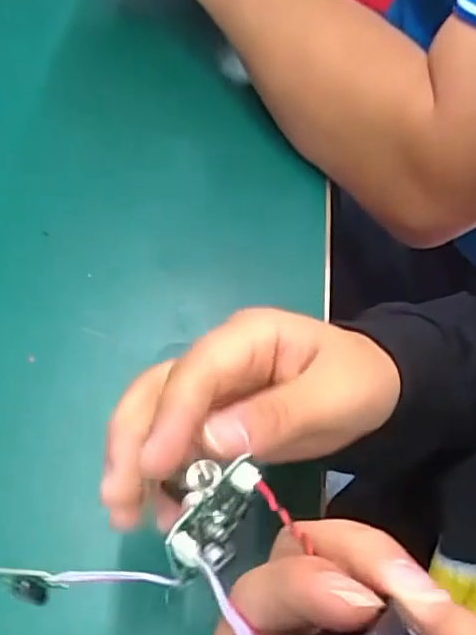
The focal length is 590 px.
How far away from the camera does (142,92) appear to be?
50.5cm

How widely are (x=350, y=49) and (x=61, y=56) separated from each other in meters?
0.233

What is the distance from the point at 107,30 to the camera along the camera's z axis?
1.584 ft

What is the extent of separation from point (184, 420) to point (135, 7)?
434mm

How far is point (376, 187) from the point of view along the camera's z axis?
1.274 ft

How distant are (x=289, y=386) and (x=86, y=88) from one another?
0.392 metres

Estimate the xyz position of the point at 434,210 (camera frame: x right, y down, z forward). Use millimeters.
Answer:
(116, -64, 385)

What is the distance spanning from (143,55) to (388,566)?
1.521ft

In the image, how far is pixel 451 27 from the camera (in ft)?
1.214

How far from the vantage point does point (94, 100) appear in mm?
504

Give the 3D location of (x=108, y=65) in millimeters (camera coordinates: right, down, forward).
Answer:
(-111, -206, 493)

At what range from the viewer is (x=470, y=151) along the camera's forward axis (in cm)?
36.0

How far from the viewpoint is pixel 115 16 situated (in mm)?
485

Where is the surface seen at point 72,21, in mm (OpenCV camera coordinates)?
(-136, -236, 478)

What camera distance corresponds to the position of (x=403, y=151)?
0.365m

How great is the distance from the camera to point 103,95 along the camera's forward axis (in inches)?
19.80

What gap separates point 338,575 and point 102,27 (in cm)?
47.7

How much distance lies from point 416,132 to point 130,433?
26.4 cm
